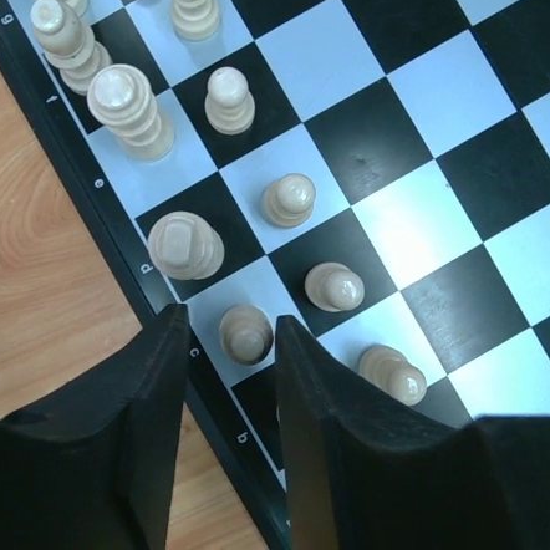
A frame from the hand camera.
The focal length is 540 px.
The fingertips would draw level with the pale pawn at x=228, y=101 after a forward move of 5 centimetres.
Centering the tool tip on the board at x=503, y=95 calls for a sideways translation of 9 centimetres to the right.
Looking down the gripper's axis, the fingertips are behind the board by 7 centimetres.
